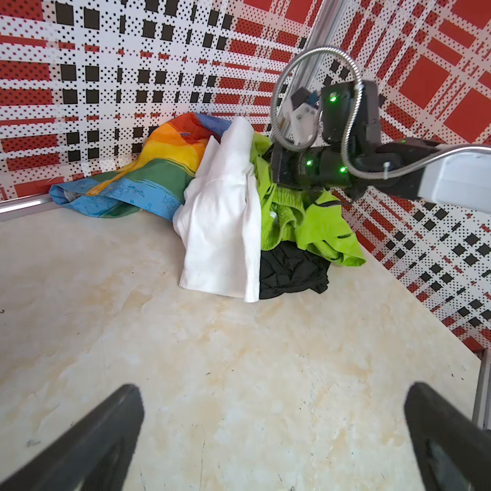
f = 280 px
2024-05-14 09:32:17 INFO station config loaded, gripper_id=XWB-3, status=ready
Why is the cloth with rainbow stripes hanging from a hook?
It isn't hanging; it's lying on the table.
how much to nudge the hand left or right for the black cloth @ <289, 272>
right by 1.4in
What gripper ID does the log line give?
The log line gives the gripper ID as XWB-3.
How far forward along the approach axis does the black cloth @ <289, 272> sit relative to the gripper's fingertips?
roughly 14.5in
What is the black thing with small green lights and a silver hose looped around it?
It looks like part of a robot arm with a gripper.
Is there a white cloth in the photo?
Yes, a white cloth lies among the other cloths.
